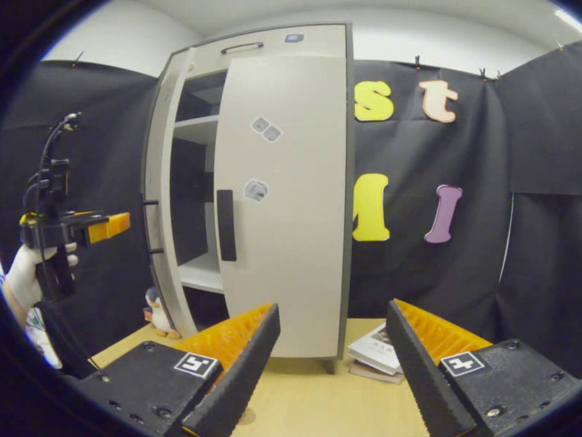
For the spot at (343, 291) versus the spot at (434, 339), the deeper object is the spot at (343, 291).
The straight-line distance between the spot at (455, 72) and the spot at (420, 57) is 19.9 centimeters.
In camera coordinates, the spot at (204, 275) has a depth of 63.3 centimeters.
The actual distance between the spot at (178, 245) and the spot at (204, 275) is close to 13.8 centimeters.
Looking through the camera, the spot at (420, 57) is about 75.3 centimeters away.
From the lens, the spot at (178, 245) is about 66.6 centimeters away.
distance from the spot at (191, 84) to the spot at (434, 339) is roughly 73.6 centimeters
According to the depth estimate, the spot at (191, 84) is 50.0 centimeters from the camera.
